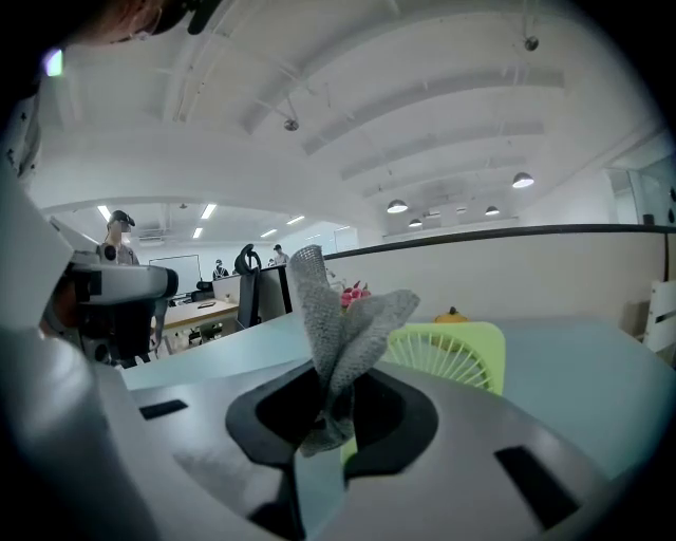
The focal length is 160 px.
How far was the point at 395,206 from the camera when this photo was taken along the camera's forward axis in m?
3.427

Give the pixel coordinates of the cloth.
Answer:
(340, 318)

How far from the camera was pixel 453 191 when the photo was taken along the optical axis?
4.667m

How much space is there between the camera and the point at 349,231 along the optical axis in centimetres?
554.1

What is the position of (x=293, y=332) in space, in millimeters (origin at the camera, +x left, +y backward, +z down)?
(159, -544, 207)

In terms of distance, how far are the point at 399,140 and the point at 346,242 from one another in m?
3.549

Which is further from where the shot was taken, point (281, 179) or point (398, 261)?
point (281, 179)

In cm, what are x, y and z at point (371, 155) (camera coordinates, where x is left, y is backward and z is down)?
(-83.5, -333.6, -293.1)

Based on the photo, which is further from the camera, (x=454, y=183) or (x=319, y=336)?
(x=454, y=183)

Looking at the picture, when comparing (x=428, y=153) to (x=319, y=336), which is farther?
(x=428, y=153)

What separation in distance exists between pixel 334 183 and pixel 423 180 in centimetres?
266.9

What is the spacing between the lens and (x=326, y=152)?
3062mm

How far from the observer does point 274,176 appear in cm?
263.5

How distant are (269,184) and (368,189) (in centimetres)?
327.2

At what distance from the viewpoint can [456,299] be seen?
15.61 inches

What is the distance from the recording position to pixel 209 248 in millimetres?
5186

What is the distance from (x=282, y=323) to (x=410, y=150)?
4.446 metres

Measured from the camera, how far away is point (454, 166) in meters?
3.398
